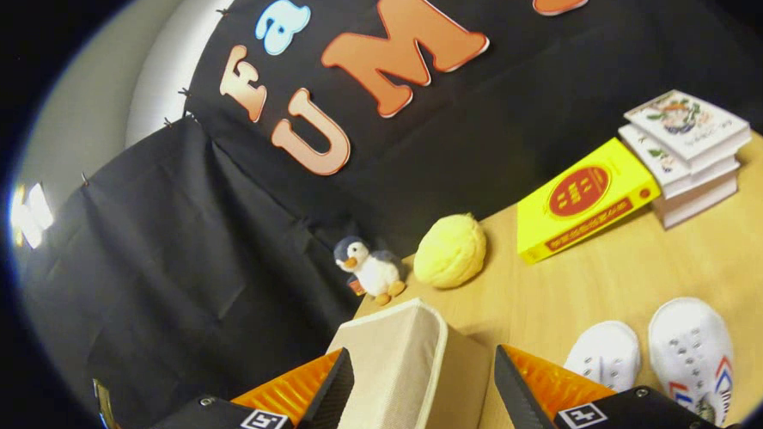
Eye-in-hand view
[request] will need to grip the yellow plush ball located at (448, 263), how wide is it
Use inches.
[reply] 5.3 inches
[request] the depth at the yellow plush ball located at (448, 263)? Use inches.
[reply] 21.6 inches
[request] distance camera the small penguin toy located at (375, 267)
Use inches.
[reply] 29.7 inches
[request] distance from the yellow carton located at (604, 188) to the small penguin toy located at (375, 267)? Use inches.
[reply] 23.3 inches
